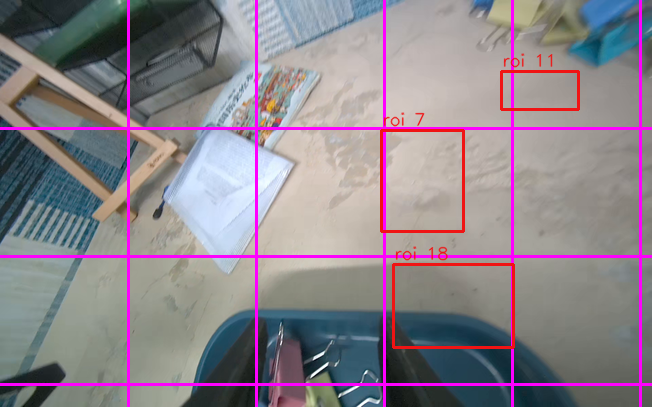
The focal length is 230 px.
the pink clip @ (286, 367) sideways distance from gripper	31 mm left.
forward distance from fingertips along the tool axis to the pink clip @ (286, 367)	52 mm.
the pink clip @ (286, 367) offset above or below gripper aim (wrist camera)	116 mm down.
